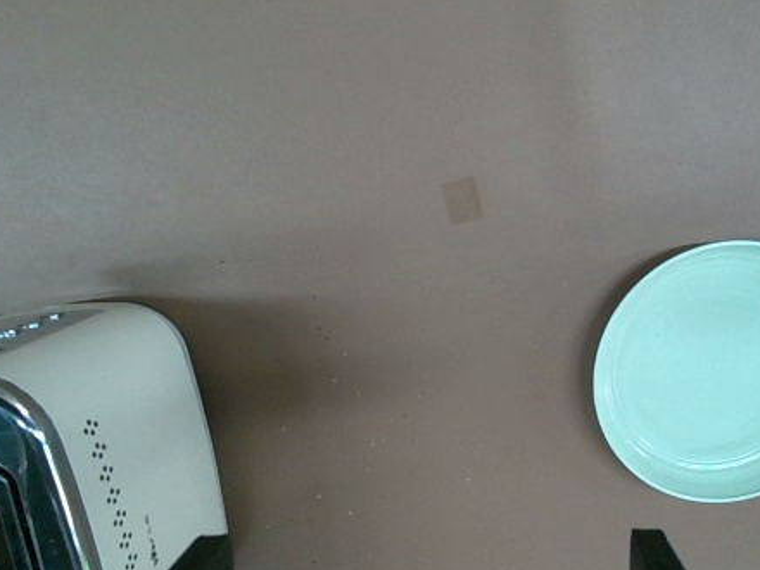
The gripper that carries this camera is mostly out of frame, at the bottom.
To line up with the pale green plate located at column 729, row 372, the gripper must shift right.
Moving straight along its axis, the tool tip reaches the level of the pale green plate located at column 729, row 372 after 33.6 cm.
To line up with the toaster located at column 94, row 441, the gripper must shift left.
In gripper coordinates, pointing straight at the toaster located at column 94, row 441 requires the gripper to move down.
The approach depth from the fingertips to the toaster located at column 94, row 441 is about 17.8 cm.
